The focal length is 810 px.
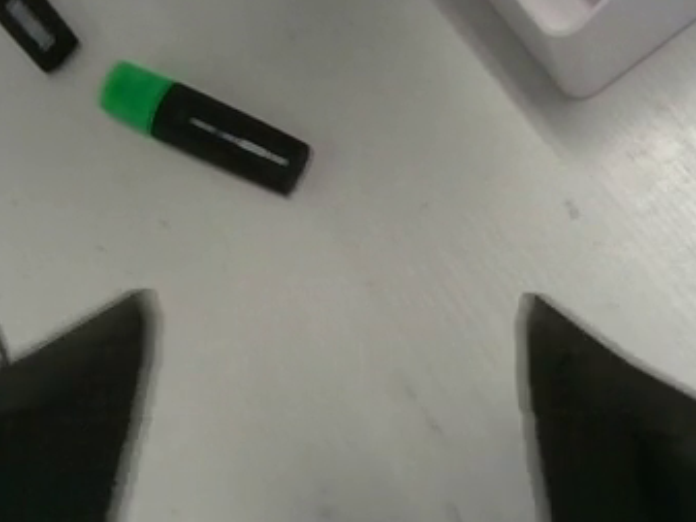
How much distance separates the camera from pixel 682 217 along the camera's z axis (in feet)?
0.957

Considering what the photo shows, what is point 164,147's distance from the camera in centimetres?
37.2

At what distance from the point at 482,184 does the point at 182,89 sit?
13.9cm

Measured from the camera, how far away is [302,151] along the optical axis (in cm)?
33.7

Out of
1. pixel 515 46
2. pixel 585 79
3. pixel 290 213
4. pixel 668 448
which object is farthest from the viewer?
pixel 290 213

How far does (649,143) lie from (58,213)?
267mm

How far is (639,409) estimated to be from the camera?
0.092 metres

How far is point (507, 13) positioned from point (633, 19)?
0.187 feet

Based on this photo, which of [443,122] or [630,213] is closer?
[630,213]

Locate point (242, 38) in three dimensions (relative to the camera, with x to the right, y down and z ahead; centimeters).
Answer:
(-4.8, -10.1, 36.5)

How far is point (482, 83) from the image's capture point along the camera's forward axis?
1.062ft

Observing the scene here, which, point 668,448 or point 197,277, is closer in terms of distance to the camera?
point 668,448

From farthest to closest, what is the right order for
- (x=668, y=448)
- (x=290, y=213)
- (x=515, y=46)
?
1. (x=290, y=213)
2. (x=515, y=46)
3. (x=668, y=448)

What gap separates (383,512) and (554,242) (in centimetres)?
12.4

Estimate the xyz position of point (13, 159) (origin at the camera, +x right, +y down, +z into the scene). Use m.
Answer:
(-0.166, -0.050, 0.402)

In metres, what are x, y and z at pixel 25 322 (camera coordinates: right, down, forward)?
(-0.152, 0.029, 0.387)

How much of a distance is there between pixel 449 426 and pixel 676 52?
16.6 cm

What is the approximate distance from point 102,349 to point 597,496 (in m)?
0.075

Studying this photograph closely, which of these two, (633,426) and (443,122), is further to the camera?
(443,122)

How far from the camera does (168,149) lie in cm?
37.1

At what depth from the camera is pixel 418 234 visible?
32.6cm

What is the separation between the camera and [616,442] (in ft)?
0.317

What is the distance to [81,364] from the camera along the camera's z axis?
0.117 m
